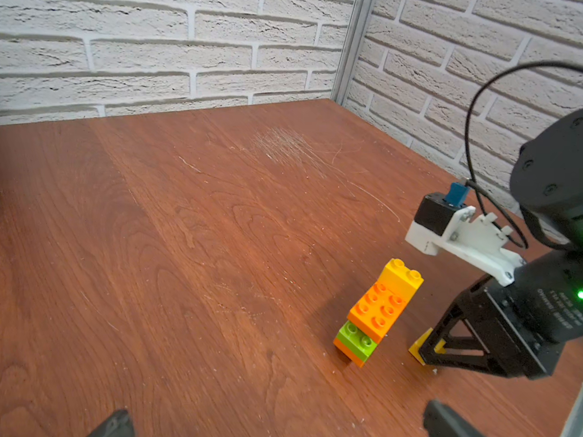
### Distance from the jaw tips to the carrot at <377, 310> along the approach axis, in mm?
141 mm.

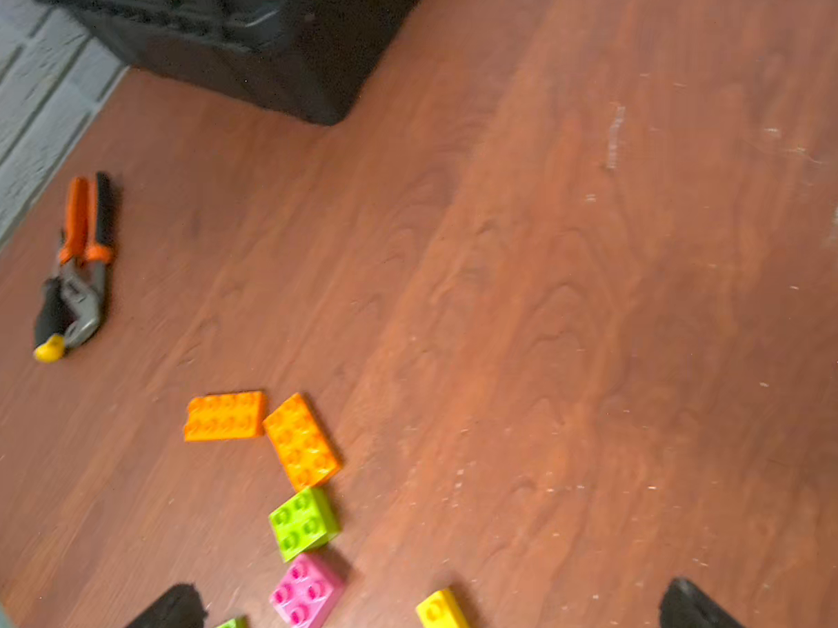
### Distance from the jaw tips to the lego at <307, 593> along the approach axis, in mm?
130 mm.

